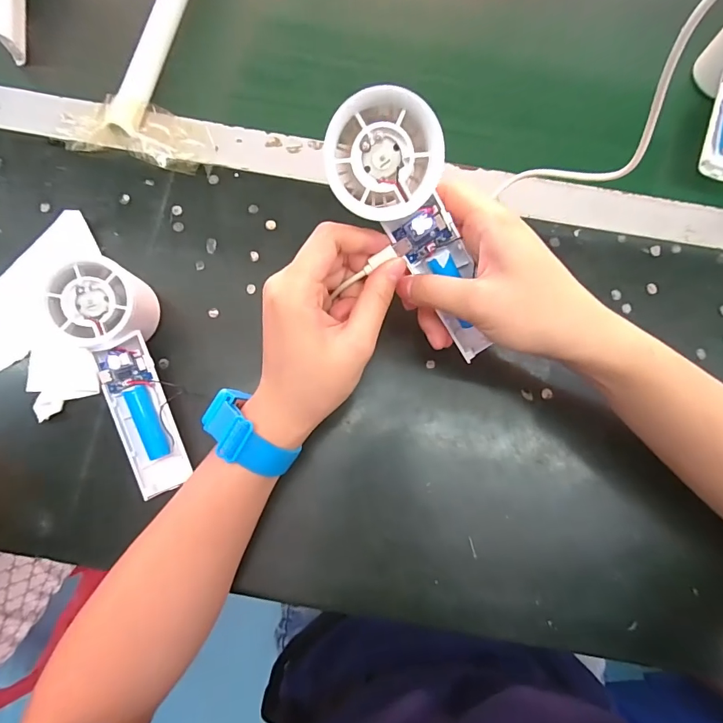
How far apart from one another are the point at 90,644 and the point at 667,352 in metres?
0.340

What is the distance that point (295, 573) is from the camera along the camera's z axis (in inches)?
11.14

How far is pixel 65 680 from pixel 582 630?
30.7cm

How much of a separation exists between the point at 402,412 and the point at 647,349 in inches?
6.04

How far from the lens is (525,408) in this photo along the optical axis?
1.002ft

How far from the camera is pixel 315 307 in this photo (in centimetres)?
21.7

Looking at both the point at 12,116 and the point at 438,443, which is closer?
the point at 438,443

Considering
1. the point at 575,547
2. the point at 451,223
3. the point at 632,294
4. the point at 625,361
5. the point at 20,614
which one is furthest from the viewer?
the point at 20,614

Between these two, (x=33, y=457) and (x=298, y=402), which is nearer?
(x=298, y=402)

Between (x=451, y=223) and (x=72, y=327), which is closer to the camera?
(x=451, y=223)

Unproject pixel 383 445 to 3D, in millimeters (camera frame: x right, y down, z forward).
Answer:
(16, 61, 305)

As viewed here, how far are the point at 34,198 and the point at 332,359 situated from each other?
29.2 cm

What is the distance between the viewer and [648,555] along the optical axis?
29.2 cm

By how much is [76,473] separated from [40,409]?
51 mm

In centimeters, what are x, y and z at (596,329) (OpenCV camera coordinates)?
(11.8, -1.6, 21.3)

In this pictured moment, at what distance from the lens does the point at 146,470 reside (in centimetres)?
28.4

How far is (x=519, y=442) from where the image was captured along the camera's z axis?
0.301 m

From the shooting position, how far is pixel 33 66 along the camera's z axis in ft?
1.211

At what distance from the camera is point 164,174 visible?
1.103 ft

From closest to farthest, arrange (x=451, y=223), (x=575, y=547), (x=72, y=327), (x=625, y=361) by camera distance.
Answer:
(x=625, y=361) → (x=451, y=223) → (x=72, y=327) → (x=575, y=547)

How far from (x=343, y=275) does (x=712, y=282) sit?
293mm

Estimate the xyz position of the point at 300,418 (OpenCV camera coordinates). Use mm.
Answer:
(-34, 32, 234)

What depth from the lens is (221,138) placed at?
344mm
